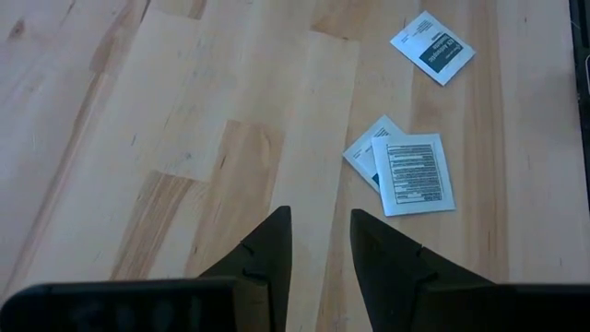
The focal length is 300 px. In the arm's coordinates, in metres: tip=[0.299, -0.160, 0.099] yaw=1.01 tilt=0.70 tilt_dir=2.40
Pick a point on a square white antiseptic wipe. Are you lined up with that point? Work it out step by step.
Square white antiseptic wipe: pixel (427, 41)
Where the gripper would land if it went straight down: (292, 244)
Offset right in the image ≈ 0.111 m
Offset up in the image ≈ 0.164 m
Image right, in the arm's axes = (cos(yaw), sin(yaw)) = (cos(1.01), sin(1.01)) = (0.532, 0.847)
Image up, in the arm's axes = (-sin(yaw), cos(yaw)) = (-0.847, 0.532)
Move = offset right · image right + offset up · image up = 0.111 · (0.532, 0.847) + 0.164 · (-0.847, 0.532) = (-0.080, 0.181) m
Goal = tip + move = (0.299, -0.160) + (-0.080, 0.181) = (0.219, 0.021) m
Distance to move = √((-0.080)² + 0.181²) = 0.198 m
Lined up (within 0.02 m)? 0.198 ≥ 0.02, so no
